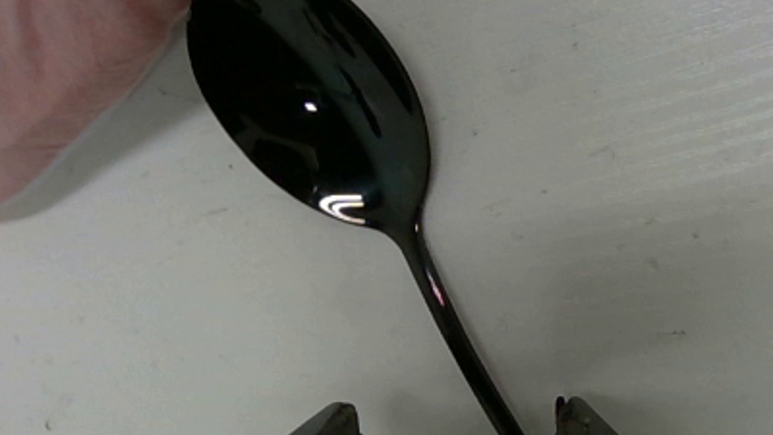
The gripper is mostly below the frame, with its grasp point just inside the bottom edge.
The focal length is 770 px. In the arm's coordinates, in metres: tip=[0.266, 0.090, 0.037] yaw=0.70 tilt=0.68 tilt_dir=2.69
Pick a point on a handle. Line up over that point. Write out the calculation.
Handle: at (462, 341)
Where the gripper would land: (477, 393)
Gap right in the image ≈ -0.003 m
Gap up in the image ≈ 0.010 m
Image right, in the arm's axes = (cos(yaw), sin(yaw)) = (cos(0.70), sin(0.70)) = (0.765, 0.644)
Image up, in the arm's axes = (-sin(yaw), cos(yaw)) = (-0.644, 0.765)
Move = gap right × image right + gap up × image up = -0.003 × (0.765, 0.644) + 0.010 × (-0.644, 0.765) = (-0.009, 0.006) m
Target = tip + move = (0.266, 0.090) + (-0.009, 0.006) = (0.257, 0.096) m
Distance to move = √((-0.009)² + 0.006²) = 0.011 m
Already lined up (within 0.02 m)? 0.011 < 0.02, so yes
